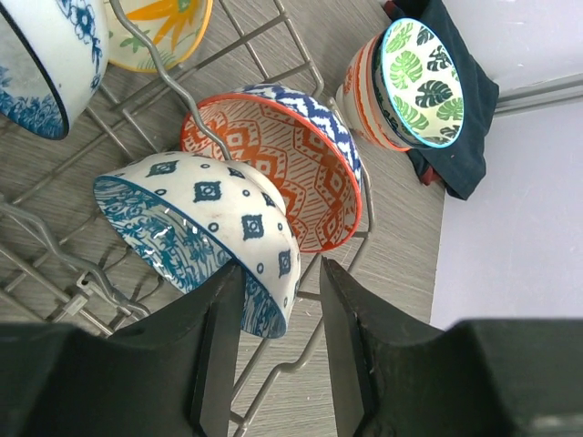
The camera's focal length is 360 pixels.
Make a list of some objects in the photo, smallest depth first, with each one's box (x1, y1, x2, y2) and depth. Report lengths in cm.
yellow floral bowl: [104, 0, 212, 73], 18.3 cm
metal dish rack: [0, 0, 374, 437], 20.7 cm
red patterned bowl: [181, 93, 362, 252], 24.4 cm
green leaf patterned bowl: [373, 18, 465, 148], 37.6 cm
dark cloth: [384, 0, 499, 199], 51.3 cm

